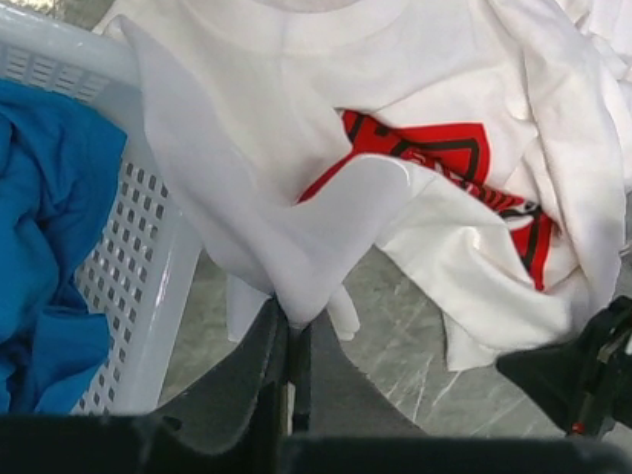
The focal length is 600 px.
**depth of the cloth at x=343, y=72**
377 mm

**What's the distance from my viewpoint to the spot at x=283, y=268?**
140 mm

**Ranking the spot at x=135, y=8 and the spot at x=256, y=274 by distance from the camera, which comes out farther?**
The spot at x=135, y=8

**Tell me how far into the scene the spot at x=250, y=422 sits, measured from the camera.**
76 mm

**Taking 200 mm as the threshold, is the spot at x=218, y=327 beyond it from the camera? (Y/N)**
Y

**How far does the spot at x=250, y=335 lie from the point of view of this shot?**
118 mm

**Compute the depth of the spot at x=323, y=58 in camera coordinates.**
371 mm

